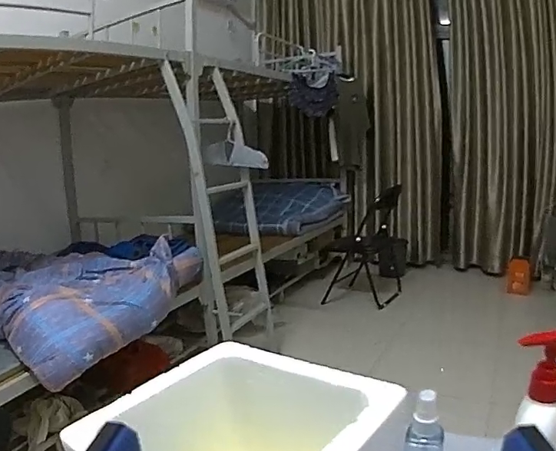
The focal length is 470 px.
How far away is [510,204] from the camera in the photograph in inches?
131.80

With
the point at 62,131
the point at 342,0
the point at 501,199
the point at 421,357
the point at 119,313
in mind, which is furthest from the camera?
the point at 342,0

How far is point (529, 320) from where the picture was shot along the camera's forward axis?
2.53 meters

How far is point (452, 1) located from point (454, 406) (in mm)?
3079

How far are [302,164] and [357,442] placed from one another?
396.0 centimetres

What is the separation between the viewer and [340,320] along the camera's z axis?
2.77m

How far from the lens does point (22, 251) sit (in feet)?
7.14

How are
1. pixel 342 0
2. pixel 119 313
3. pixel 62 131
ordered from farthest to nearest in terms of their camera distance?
pixel 342 0
pixel 62 131
pixel 119 313

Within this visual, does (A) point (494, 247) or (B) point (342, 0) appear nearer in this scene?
(A) point (494, 247)

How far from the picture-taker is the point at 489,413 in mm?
1653

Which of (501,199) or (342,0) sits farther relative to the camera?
(342,0)

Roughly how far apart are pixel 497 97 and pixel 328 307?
207.1 centimetres

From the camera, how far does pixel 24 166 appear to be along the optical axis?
7.496ft

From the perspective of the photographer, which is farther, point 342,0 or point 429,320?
point 342,0

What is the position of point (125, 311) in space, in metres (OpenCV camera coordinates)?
(-0.506, 0.268, 1.478)

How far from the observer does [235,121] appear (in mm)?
2189

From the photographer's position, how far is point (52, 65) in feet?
5.42

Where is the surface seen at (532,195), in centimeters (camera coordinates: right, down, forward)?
(196.9, -29.4, 330.2)

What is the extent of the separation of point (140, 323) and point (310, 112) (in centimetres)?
194.0

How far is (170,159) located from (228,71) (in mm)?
1156

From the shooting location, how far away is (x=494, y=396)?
5.842 ft

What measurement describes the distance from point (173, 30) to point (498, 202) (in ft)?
9.12

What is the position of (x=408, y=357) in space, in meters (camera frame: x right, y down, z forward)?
(0.654, 0.652, 2.226)
